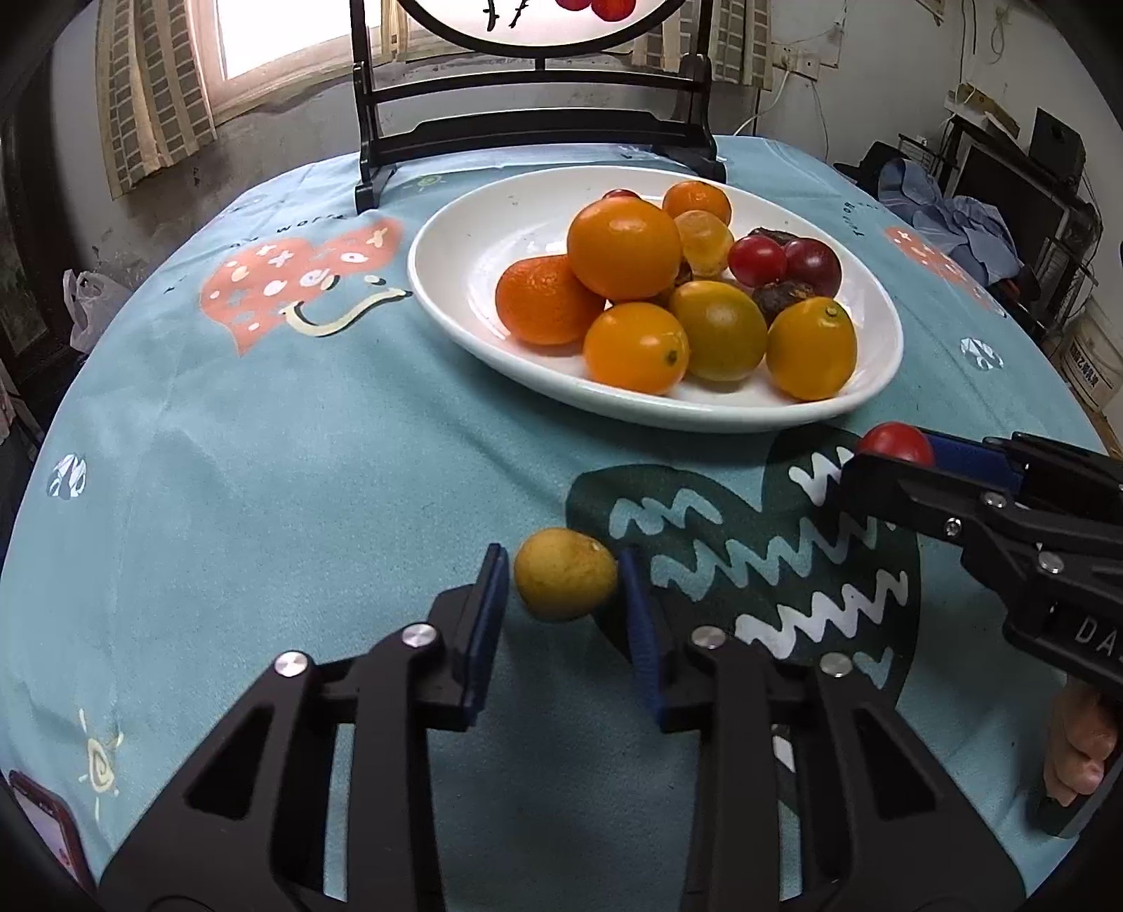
**Question:** the small yellow kumquat how wide
[meters] Digits only.
**Answer:** 0.027

**Question:** Of the white oval plate and the teal printed tablecloth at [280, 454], which is a longer way from the camera?
**Answer:** white oval plate

**Question:** Roughly how far is the white oval plate at [457, 239] from the small yellow kumquat at [564, 574] in the actual scene in meters? Digits only.
**Answer:** 0.196

**Question:** Camera distance of the small yellow kumquat in meters? Digits only.
**Answer:** 0.104

